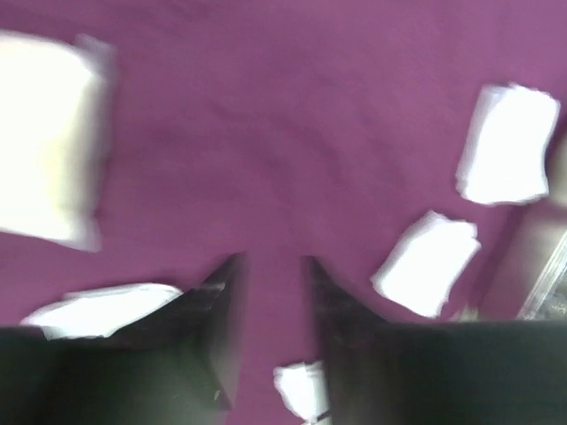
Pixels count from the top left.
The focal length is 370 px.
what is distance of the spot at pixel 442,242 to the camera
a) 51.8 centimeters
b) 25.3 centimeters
b
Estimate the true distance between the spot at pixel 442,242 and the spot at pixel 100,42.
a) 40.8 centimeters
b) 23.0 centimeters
b
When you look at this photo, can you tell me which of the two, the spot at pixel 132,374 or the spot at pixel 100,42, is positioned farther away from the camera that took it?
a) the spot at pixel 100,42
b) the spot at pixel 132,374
a
